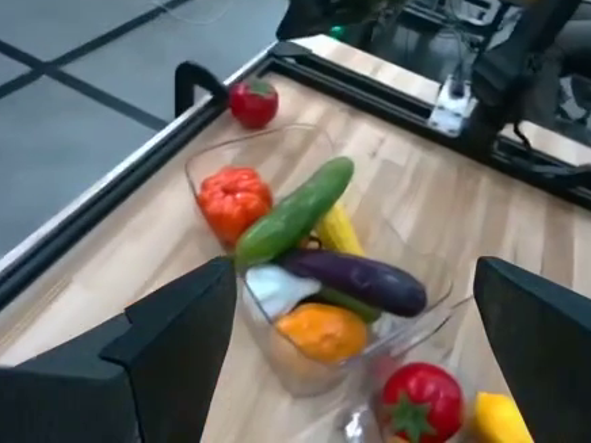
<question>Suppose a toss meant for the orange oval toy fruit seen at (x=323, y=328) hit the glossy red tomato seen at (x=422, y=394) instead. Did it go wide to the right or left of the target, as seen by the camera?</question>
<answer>right</answer>
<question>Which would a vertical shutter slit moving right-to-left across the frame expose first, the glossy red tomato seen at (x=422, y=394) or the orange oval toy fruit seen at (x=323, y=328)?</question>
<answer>the glossy red tomato</answer>
